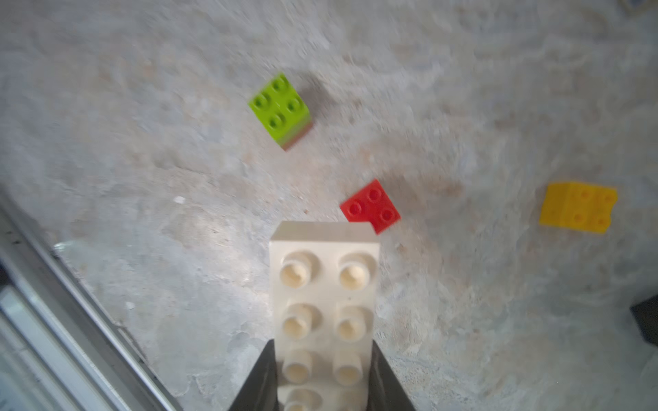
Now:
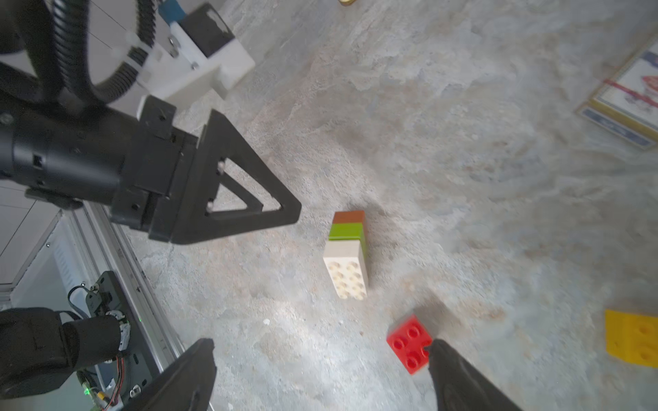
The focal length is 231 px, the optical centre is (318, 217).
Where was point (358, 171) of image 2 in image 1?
out of view
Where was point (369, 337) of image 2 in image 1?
[315, 215]
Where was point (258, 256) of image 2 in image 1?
[165, 108]
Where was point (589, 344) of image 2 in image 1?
[527, 215]
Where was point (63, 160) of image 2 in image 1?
moved
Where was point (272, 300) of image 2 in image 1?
[188, 172]
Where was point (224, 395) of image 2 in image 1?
[120, 293]
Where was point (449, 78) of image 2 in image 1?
out of view
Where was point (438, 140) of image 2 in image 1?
out of view
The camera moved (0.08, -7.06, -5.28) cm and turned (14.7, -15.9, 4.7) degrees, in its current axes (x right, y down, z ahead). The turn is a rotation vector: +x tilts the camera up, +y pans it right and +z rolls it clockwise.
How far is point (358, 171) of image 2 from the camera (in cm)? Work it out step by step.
Same point in image 1: out of view, so can't triangulate
Depth by eye ≈ 27.6 cm
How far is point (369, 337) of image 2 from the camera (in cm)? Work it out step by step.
Same point in image 1: (315, 215)
Lens distortion: small, but non-square pixels can throw off triangulation
Depth by eye ≈ 24.5 cm
